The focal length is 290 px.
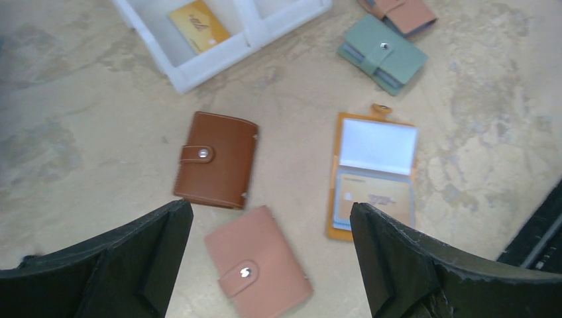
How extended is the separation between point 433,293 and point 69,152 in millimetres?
397

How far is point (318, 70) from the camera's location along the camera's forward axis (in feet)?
1.298

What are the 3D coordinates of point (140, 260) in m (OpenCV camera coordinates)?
(-0.049, 0.034, 0.097)

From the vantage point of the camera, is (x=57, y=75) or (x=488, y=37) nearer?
(x=57, y=75)

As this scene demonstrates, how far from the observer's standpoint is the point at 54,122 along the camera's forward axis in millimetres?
346

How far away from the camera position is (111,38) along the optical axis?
388mm

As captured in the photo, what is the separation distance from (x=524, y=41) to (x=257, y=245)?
0.506 m

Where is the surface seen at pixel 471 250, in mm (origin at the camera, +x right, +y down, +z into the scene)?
(223, 108, 338)

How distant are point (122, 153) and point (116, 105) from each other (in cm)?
6.7

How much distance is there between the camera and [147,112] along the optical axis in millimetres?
359

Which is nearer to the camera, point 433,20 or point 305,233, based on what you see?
point 305,233

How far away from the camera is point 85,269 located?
7.0 cm

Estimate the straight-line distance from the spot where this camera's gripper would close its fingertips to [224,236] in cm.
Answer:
17.0

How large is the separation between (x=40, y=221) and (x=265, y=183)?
251 millimetres

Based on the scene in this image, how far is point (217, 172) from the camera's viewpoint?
323mm

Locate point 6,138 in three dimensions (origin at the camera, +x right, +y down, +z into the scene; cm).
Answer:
(-33.0, -2.6, 33.6)

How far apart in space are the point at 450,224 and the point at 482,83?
0.715 ft

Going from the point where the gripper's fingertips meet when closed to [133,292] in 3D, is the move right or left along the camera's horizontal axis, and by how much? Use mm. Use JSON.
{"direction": "left", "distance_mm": 42}

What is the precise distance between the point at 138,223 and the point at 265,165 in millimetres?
247

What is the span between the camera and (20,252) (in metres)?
0.301

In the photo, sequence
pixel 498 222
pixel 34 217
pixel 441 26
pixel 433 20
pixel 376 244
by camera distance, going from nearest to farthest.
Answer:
pixel 376 244 → pixel 34 217 → pixel 498 222 → pixel 433 20 → pixel 441 26

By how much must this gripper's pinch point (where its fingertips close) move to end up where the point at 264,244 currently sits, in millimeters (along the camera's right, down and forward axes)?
(-14, 64, 152)

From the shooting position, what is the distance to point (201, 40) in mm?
392

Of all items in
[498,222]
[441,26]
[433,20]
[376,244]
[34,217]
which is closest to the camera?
[376,244]

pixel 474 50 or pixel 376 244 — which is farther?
pixel 474 50

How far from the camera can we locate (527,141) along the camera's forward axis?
388 mm

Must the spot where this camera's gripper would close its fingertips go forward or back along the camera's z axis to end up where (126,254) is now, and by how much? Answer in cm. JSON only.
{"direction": "back", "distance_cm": 6.0}
